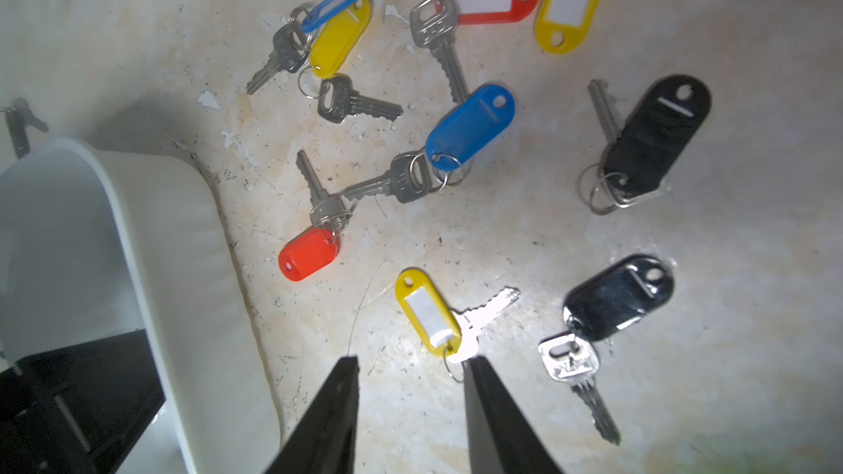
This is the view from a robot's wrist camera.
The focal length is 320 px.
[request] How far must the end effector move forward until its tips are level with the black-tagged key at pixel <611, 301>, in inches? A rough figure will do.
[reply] I'd say 2 in.
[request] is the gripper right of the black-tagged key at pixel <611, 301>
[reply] No
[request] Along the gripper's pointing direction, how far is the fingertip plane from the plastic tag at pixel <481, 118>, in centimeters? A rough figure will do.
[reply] About 9 cm, forward only.
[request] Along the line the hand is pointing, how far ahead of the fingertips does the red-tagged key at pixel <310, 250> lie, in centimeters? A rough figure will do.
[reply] I'd say 10 cm.
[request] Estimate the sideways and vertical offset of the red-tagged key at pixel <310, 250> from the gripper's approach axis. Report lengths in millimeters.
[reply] You'd move 55 mm to the left and 29 mm down.
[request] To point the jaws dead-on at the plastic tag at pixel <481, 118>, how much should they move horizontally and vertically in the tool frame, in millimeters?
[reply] Aligning the claw with the plastic tag at pixel <481, 118> in the tool frame takes 39 mm to the right and 50 mm up.
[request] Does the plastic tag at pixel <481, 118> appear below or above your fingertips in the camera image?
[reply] In the camera image, the plastic tag at pixel <481, 118> is above the fingertips.
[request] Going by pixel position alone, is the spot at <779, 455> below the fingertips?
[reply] Yes.
